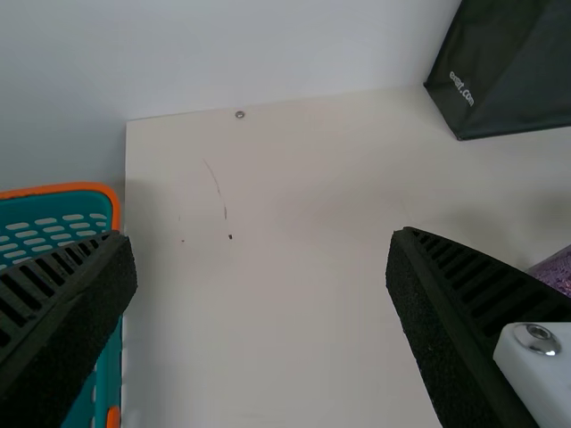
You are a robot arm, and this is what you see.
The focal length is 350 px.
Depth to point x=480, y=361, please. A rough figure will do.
about 0.07 m

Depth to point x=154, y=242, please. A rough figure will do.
about 0.42 m

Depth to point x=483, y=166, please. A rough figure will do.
about 0.49 m

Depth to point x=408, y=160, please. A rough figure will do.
about 0.50 m

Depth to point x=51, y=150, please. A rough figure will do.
about 0.53 m

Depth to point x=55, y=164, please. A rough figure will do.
about 0.55 m

